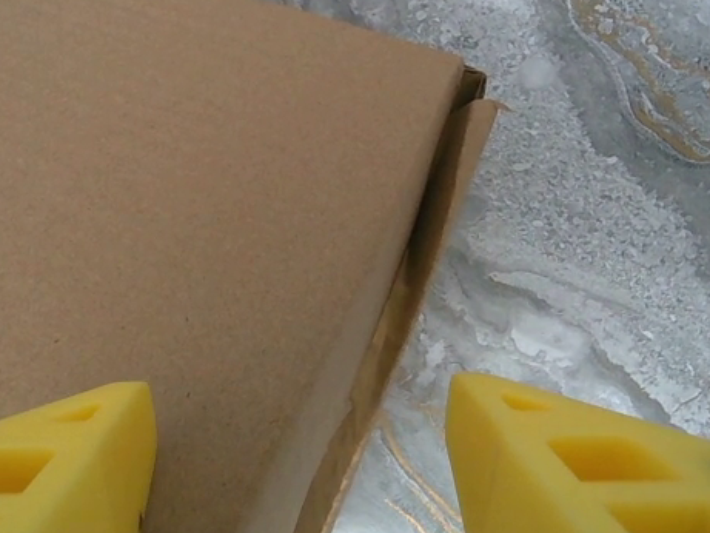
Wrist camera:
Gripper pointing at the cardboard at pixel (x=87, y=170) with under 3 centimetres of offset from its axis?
no

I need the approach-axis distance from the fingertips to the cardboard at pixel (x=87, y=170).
approximately 6.2 centimetres

